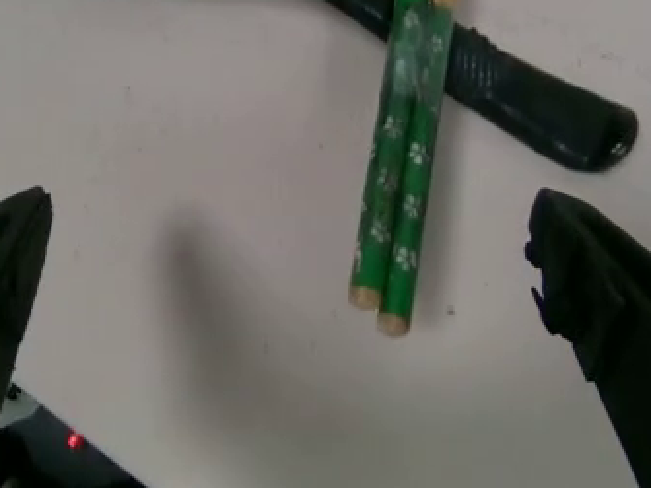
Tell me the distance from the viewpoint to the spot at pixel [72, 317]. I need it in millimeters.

167

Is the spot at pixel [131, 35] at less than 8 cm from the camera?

No

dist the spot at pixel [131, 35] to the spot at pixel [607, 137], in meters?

0.131

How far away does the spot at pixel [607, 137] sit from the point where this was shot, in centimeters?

16.7

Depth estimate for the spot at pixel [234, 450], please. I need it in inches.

6.5

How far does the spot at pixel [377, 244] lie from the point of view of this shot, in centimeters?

14.1

